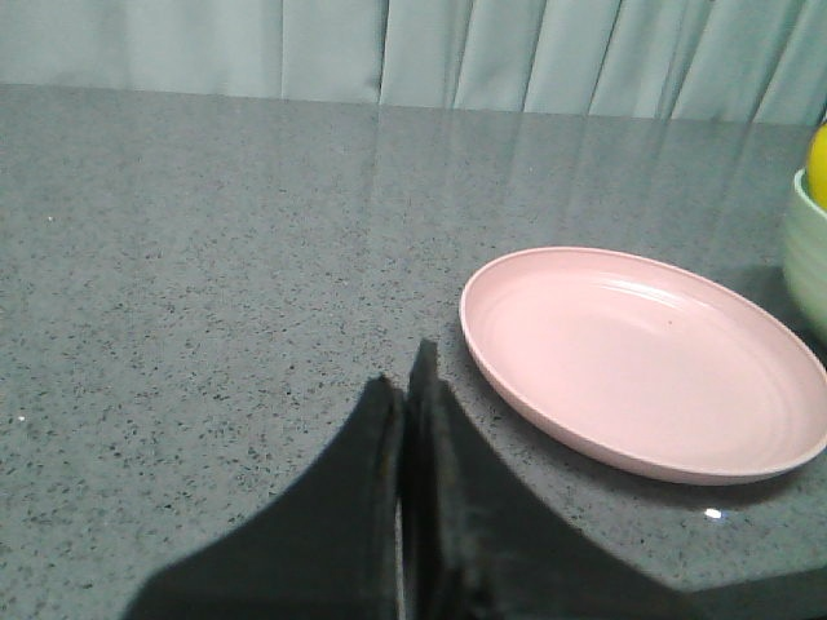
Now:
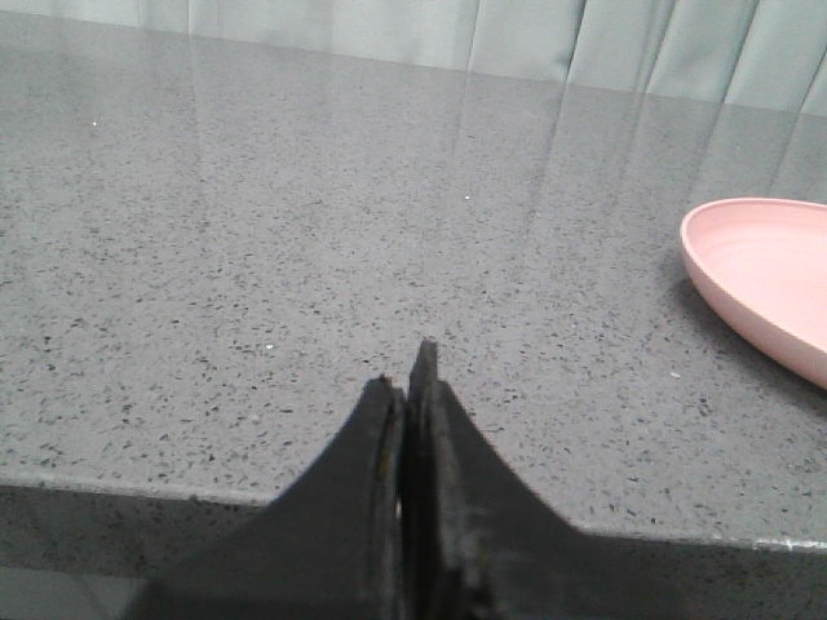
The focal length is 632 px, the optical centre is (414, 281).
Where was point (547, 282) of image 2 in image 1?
[348, 367]
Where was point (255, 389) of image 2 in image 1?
[50, 569]
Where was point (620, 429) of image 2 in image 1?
hidden
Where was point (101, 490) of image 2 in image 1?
out of view
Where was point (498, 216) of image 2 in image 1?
[305, 291]
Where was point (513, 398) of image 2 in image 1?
hidden
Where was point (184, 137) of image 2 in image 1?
out of view
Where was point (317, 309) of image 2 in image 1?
[115, 451]
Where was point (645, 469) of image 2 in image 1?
hidden
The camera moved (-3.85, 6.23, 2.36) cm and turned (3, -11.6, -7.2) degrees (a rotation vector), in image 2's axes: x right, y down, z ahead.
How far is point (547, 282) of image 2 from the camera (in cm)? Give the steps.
Same point in image 1: (348, 367)
Lens distortion: small
Without the rotation = (348, 367) rotated by (-3, 11.6, 7.2) degrees = (464, 400)
Disparity in y = 400 - 282 = 118 px
Pixels from centre = 400 - 281 = 119 px
Depth = (focal length * move down - pixels from centre * move ahead) / disparity = (632 * 6.23 - 119 * 2.36) / 118 = (3937.36 - 280.84) / 118 = 3656.52 / 118 = 31.0 cm
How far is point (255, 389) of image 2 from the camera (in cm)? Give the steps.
Same point in image 1: (50, 569)
Lens distortion: small
Without the rotation = (50, 569) rotated by (-3, 11.6, 7.2) degrees = (167, 543)
Disparity in y = 543 - 389 = 154 px
Pixels from centre = 543 - 281 = 262 px
Depth = (focal length * move down - pixels from centre * move ahead) / disparity = (632 * 6.23 - 262 * 2.36) / 154 = (3937.36 - 618.32) / 154 = 3319.04 / 154 = 21.6 cm
